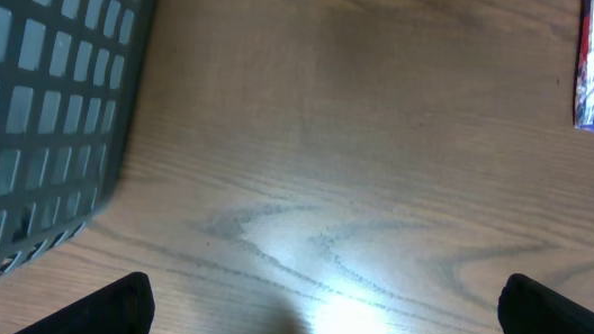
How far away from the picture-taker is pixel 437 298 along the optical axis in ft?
1.083

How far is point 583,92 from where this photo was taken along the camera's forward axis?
0.293 meters

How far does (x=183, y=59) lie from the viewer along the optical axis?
34.6 cm

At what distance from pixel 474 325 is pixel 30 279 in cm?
43.5

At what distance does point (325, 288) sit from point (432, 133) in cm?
17.5

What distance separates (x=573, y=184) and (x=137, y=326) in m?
0.358

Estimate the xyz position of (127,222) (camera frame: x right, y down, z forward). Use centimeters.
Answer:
(-16.3, 5.3, 36.4)

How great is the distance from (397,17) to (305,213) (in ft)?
0.641

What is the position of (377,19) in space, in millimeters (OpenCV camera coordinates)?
(72, -132, 321)

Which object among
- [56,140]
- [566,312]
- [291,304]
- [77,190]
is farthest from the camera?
[291,304]

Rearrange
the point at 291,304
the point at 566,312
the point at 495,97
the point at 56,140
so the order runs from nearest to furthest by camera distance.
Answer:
the point at 566,312
the point at 56,140
the point at 495,97
the point at 291,304

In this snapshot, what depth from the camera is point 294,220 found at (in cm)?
34.3

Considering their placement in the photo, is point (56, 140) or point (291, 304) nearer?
point (56, 140)

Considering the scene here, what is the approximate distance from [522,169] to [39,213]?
37.9 centimetres

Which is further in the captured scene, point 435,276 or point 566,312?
point 435,276

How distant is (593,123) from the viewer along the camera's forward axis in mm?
284

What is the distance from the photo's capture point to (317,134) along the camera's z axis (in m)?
0.335

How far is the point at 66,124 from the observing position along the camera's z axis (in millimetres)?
256

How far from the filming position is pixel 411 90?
1.053 ft

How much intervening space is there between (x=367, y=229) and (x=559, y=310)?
0.267 m

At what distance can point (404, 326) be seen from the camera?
1.102ft

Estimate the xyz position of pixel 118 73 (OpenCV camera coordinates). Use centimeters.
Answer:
(-14.3, -7.5, 30.3)

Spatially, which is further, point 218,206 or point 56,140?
point 218,206
